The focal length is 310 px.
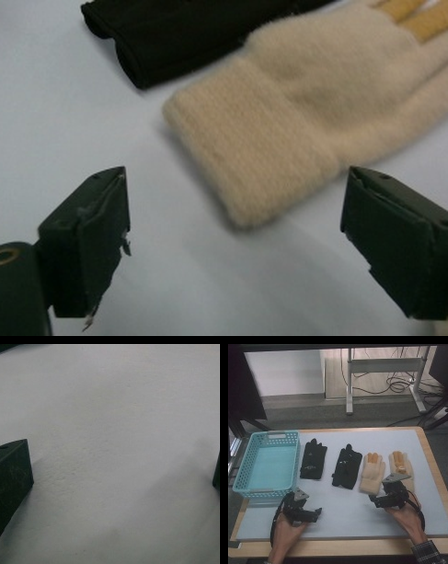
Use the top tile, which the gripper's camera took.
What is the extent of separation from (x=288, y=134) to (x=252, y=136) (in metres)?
0.015

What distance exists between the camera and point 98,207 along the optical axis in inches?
2.80

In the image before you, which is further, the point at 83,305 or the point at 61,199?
the point at 61,199

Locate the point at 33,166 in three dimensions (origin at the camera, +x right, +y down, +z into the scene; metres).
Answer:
(-0.096, -0.001, 0.148)

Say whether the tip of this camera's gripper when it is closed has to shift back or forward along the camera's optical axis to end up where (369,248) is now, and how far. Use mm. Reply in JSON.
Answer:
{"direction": "back", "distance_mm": 28}

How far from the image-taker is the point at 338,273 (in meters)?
0.124

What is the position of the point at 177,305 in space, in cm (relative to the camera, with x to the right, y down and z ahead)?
(-1.8, 5.4, 11.8)

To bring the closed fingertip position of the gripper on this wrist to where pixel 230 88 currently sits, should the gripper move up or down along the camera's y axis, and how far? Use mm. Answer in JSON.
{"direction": "up", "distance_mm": 44}

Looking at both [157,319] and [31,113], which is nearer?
[157,319]

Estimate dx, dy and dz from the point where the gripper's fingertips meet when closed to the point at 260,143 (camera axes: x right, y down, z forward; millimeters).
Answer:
(12, -17, 19)

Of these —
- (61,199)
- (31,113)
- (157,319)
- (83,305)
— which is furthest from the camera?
(31,113)

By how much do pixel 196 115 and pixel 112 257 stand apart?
0.259ft

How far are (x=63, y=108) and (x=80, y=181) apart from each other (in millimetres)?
50

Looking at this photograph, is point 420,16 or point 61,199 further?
point 420,16

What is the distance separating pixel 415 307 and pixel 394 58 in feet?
0.419

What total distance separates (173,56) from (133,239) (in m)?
0.103

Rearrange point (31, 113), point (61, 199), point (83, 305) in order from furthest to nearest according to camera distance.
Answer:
1. point (31, 113)
2. point (61, 199)
3. point (83, 305)

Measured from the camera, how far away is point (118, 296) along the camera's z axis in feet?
0.393

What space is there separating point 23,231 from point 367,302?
5.82 inches

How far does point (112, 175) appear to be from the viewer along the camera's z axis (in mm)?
85

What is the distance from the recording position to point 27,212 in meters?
0.137

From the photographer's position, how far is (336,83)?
0.472 ft

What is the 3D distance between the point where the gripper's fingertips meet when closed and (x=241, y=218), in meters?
0.017

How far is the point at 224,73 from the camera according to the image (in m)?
0.148

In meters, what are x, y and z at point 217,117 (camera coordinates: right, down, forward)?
(-0.003, -0.023, 0.138)

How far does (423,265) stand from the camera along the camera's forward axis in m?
0.067

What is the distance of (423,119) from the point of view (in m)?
0.149
